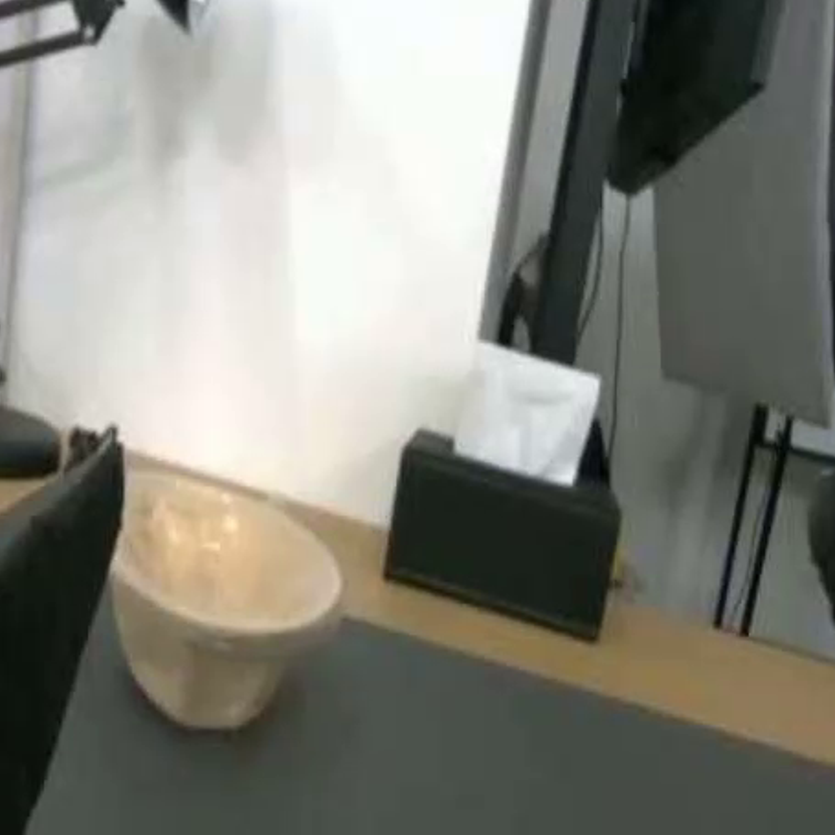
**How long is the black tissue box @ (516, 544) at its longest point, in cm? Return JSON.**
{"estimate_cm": 19.0}

